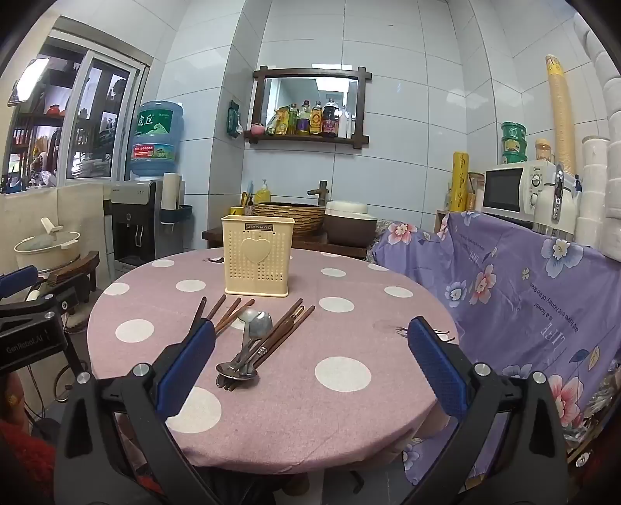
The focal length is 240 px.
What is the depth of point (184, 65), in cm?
96.1
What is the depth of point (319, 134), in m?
1.289
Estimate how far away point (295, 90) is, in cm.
131.8
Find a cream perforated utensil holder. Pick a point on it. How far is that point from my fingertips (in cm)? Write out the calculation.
Where the fingertips would meet: at (312, 316), depth ≈ 12.9 cm
Cream perforated utensil holder: at (257, 244), depth ≈ 45.1 cm
Ahead = object depth − fingertip depth = 45.1 − 12.9 = 32.2 cm
Right of the fingertips ≈ -10.3 cm
Down from the fingertips ≈ -4.9 cm
Total distance = √(ahead² + right² + down²) = √(32.2² + (-10.3)² + (-4.9)²) = 34.2 cm
